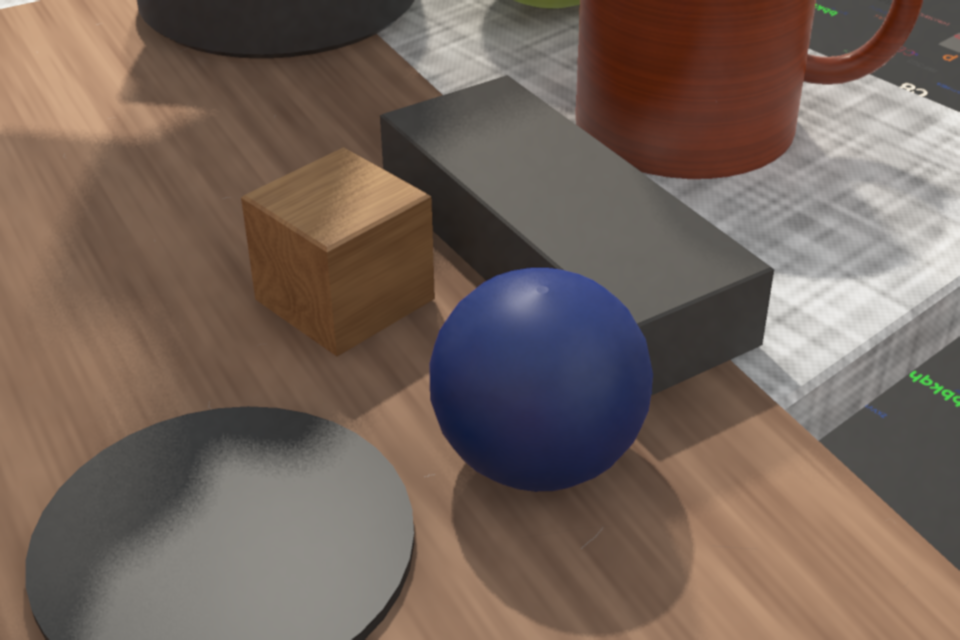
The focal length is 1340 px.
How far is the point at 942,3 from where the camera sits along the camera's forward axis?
2451 millimetres

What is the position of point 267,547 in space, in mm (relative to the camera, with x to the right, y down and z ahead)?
(-52, 56, 331)

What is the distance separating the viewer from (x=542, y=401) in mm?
314

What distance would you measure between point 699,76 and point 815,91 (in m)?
0.093

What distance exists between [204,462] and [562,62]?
10.05 inches

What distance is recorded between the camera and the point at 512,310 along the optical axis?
1.053ft

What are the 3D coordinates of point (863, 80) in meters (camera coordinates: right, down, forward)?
(0.150, -0.094, 0.525)

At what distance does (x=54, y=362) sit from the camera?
39.3cm

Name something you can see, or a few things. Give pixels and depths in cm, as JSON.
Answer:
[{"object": "block", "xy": [578, 220], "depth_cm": 39.7}, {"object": "cube", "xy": [340, 249], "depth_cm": 37.3}]

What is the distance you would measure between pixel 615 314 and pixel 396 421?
0.255 feet

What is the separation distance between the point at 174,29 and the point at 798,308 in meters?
0.281

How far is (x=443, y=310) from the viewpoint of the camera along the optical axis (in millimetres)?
411

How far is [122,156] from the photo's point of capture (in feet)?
1.587

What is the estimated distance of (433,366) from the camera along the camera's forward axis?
1.095 feet

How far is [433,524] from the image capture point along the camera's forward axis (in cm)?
34.2

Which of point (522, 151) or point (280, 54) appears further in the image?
point (280, 54)

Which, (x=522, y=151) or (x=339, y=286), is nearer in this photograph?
(x=339, y=286)

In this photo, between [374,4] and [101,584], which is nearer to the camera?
[101,584]
